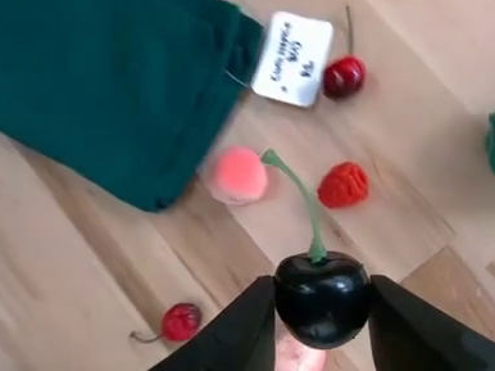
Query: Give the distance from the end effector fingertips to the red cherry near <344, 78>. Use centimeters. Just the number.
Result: 13.9
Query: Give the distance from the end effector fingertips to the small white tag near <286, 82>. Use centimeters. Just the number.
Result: 15.5
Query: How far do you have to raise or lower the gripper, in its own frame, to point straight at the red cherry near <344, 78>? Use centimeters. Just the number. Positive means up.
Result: 5.0
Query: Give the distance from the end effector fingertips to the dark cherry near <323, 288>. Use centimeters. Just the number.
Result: 1.4
